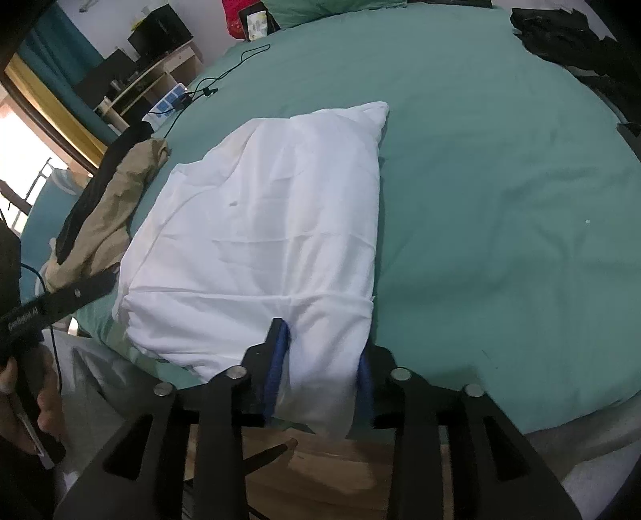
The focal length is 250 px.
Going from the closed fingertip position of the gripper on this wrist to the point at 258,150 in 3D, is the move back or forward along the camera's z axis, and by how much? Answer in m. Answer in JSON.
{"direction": "forward", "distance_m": 0.030}

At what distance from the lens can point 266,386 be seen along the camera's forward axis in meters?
0.073

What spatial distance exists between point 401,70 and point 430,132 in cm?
16.4

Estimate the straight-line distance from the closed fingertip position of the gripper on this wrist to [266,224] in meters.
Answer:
0.067

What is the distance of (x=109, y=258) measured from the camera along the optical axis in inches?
10.32

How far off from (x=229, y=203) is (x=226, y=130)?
0.804 ft

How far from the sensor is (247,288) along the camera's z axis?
129 mm

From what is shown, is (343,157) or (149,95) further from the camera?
(149,95)

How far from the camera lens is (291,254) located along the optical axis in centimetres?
12.4

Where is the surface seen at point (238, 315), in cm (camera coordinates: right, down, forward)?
(-4.4, 2.8, 12.8)

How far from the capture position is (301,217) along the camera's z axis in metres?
0.128

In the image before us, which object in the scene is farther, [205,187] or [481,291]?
[205,187]

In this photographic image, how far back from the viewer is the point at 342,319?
0.337 ft

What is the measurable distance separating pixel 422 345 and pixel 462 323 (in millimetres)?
25

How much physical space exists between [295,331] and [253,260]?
49mm

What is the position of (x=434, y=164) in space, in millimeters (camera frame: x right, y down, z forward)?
(87, -76, 160)

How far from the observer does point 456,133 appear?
165mm

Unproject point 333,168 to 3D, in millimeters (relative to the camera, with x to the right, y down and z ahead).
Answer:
(9, -57, 137)

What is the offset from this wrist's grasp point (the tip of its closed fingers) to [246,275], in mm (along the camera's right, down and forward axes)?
(-41, -30, 2)

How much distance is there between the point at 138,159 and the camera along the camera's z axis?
32.5 cm

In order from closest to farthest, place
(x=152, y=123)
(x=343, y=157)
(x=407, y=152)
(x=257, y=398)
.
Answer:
(x=257, y=398)
(x=343, y=157)
(x=407, y=152)
(x=152, y=123)

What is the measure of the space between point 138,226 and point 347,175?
1.102 feet

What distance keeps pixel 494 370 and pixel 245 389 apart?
0.387 ft

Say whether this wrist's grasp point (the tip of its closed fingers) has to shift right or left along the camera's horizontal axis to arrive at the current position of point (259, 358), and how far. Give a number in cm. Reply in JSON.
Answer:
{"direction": "left", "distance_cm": 2.3}

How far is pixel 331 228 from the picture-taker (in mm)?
121

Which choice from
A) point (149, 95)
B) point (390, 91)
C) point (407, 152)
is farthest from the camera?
point (149, 95)
